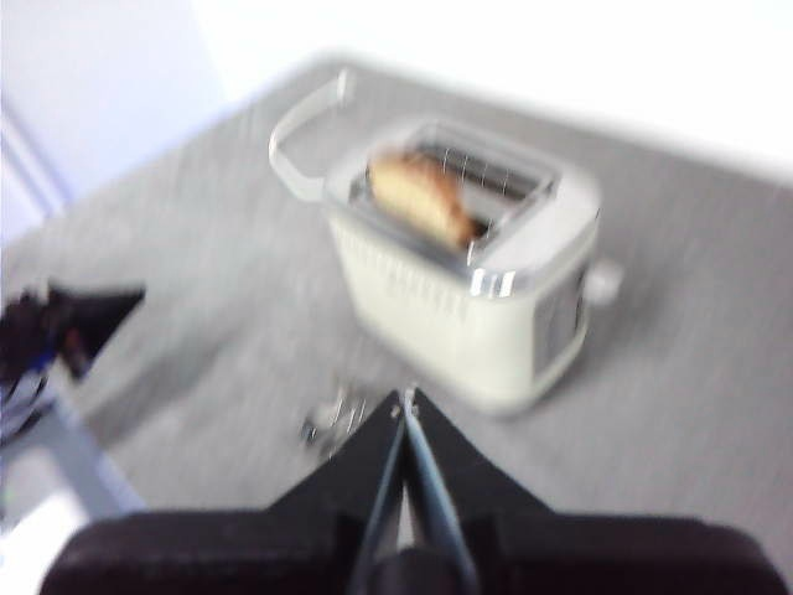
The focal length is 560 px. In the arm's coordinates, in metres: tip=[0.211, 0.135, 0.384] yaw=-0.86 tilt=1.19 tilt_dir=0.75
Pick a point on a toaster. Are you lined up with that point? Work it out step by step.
Toaster: at (465, 274)
Going straight down, the gripper lands: below the picture
Gap right in the picture ≈ 0.030 m
Gap up in the picture ≈ 0.259 m
Picture right, in the arm's axes = (cos(yaw), sin(yaw)) = (cos(-0.86), sin(-0.86)) = (0.652, -0.758)
Picture up, in the arm's axes = (-sin(yaw), cos(yaw)) = (0.758, 0.652)
Move = gap right · picture right + gap up · picture up = 0.030 · (0.652, -0.758) + 0.259 · (0.758, 0.652) = (0.216, 0.146) m
New position = tip + move = (0.211, 0.135) + (0.216, 0.146) = (0.427, 0.281) m
Distance to move = √(0.216² + 0.146²) = 0.261 m
Lined up (within 0.02 m)? 0.261 ≥ 0.02, so no
